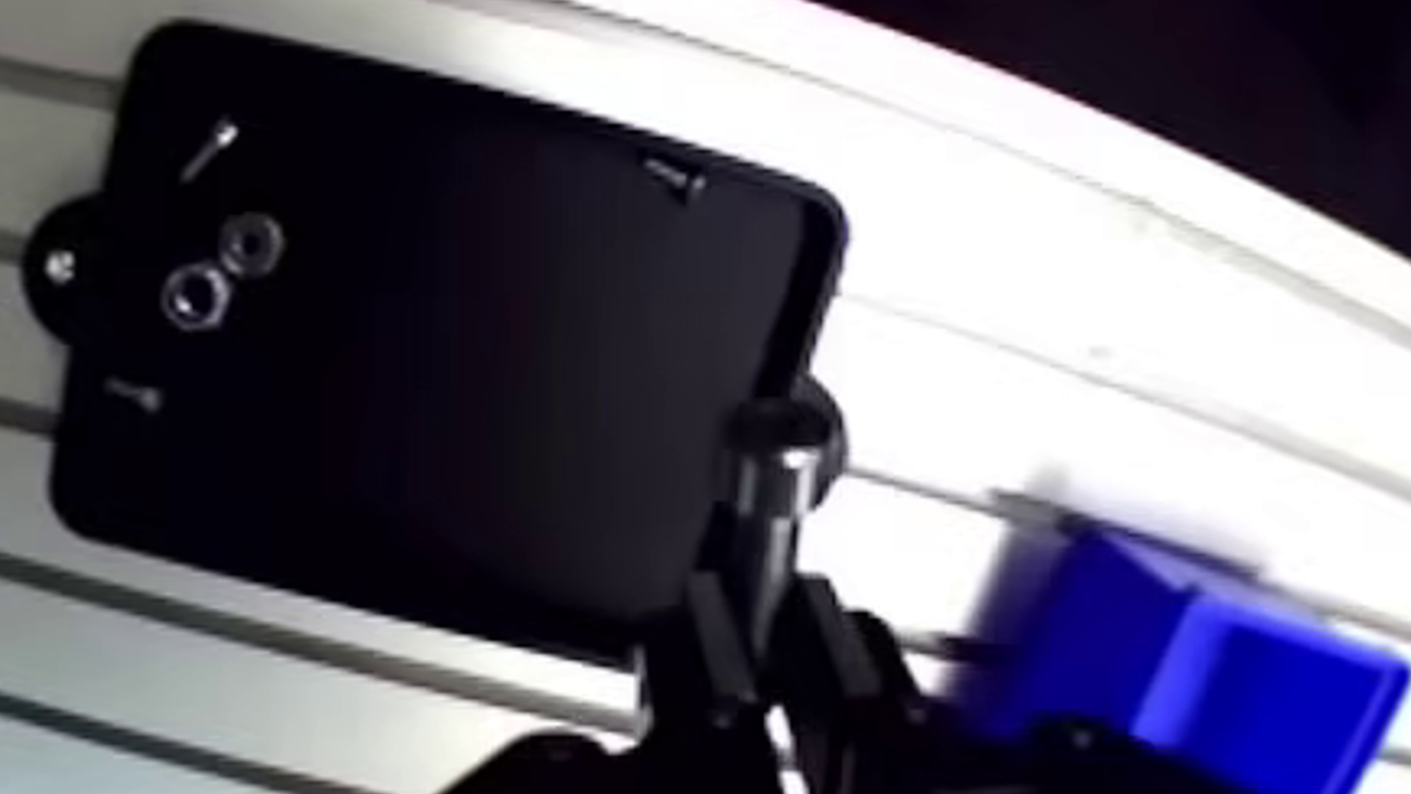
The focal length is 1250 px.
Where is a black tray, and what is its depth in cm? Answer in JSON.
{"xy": [434, 366], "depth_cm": 34.7}
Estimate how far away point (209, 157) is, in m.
0.324
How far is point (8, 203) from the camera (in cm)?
33.2
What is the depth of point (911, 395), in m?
0.359
